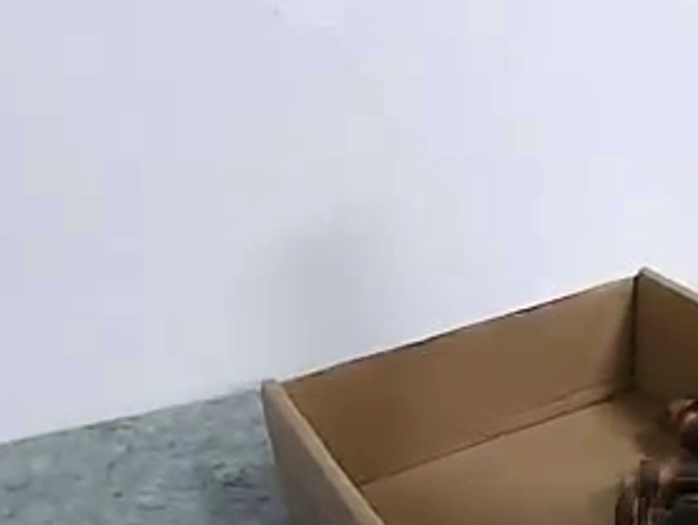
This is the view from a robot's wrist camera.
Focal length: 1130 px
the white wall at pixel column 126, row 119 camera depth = 0.44 m
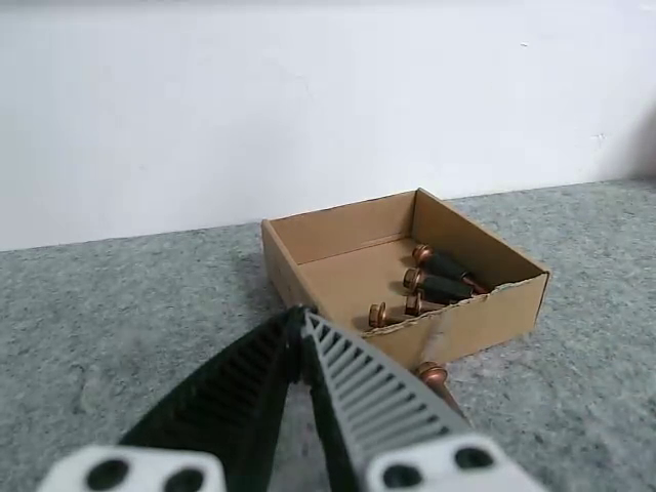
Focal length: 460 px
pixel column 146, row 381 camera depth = 0.29 m
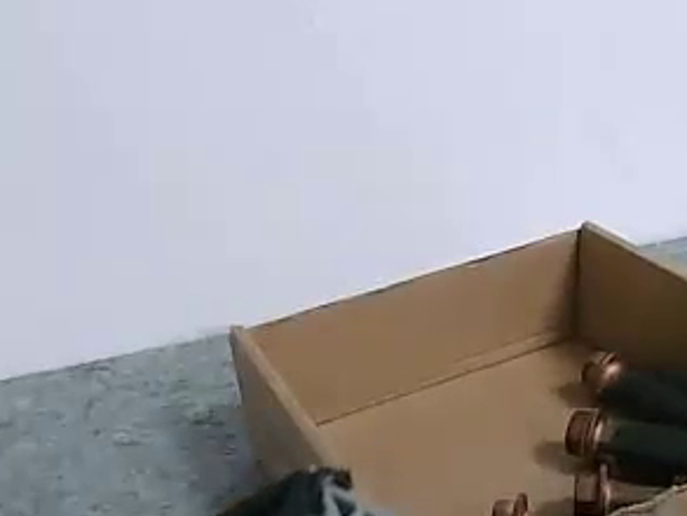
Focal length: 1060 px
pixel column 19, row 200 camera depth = 0.45 m
